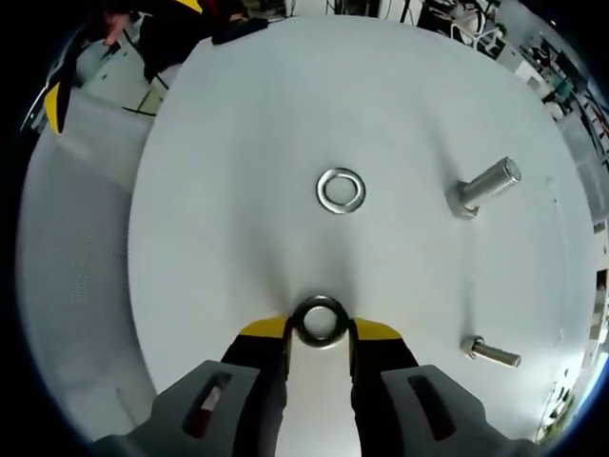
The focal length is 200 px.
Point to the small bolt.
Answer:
(493, 352)

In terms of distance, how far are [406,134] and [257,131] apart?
12.8cm

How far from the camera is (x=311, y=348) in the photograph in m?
0.11

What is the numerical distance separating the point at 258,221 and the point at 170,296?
9.3 centimetres

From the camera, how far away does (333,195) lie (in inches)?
5.31

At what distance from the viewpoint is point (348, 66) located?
17.1 cm

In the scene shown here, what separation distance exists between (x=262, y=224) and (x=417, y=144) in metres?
0.14

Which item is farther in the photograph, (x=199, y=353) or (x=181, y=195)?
(x=181, y=195)

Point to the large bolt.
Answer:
(485, 186)

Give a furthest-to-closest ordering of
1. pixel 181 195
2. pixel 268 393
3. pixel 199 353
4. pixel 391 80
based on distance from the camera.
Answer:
pixel 391 80
pixel 181 195
pixel 199 353
pixel 268 393

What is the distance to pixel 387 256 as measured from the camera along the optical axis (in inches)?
4.95

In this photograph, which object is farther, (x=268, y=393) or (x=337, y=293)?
(x=337, y=293)

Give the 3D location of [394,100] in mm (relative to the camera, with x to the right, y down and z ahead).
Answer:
(82, -131, 157)

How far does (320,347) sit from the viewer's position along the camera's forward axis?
0.375 feet

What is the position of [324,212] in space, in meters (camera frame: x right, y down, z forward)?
(0.008, -0.013, 0.133)

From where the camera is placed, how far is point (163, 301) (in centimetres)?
12.2

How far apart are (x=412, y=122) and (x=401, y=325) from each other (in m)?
0.17

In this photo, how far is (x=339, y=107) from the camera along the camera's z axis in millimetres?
154

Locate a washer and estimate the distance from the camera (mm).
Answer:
(320, 320), 118 mm

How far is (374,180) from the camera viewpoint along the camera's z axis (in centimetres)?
13.7

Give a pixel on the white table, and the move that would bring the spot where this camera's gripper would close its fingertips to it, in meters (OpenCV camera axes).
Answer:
(400, 87), offset (0.093, -0.220, 0.037)
